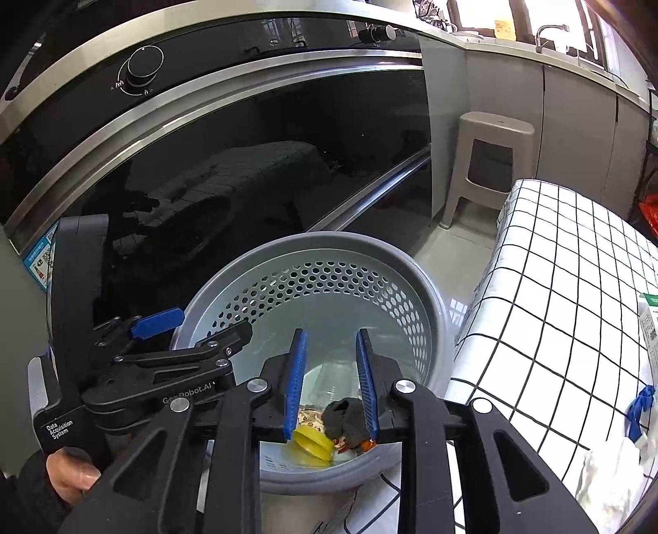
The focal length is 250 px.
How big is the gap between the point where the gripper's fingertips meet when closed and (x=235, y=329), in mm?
76

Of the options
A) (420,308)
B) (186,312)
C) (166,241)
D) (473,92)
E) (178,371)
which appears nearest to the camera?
(178,371)

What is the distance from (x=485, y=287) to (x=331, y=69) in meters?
0.400

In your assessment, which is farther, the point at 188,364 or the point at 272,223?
the point at 272,223

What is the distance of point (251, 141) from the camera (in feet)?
0.951

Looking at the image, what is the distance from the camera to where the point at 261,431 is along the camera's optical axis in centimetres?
6.3

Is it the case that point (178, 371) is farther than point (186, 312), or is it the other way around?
point (186, 312)

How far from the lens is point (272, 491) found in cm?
11.9

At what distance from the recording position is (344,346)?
1.289 ft

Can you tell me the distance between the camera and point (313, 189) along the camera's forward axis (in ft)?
1.343

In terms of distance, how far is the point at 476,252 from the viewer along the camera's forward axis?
835 mm

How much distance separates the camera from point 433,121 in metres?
0.607

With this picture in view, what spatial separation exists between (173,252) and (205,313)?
0.315ft

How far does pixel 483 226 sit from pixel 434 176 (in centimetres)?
36.2

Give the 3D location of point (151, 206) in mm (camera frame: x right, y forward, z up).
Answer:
(-208, 232, 86)

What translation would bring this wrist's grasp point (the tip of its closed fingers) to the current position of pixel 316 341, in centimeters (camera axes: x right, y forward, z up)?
(-2.2, 26.0, -5.8)

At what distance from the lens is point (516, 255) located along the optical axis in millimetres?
233

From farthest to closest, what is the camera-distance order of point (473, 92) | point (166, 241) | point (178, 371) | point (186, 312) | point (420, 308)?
point (473, 92) > point (166, 241) > point (186, 312) > point (420, 308) > point (178, 371)

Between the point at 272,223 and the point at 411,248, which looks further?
the point at 411,248

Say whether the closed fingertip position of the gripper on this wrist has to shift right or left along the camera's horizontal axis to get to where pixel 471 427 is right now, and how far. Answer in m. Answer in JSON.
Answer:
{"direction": "right", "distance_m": 0.042}

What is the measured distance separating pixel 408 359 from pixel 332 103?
0.399 m

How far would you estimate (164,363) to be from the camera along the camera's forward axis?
117mm

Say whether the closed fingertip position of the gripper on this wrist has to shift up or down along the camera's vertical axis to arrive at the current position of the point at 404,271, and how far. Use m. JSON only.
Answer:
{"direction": "up", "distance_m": 0.045}

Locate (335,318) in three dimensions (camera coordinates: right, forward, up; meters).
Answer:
(0.007, 0.359, -0.055)

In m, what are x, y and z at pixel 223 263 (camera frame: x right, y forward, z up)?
(-0.156, 0.347, 0.026)

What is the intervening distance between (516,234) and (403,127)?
1.343 feet

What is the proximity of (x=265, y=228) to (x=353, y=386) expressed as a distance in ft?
0.951
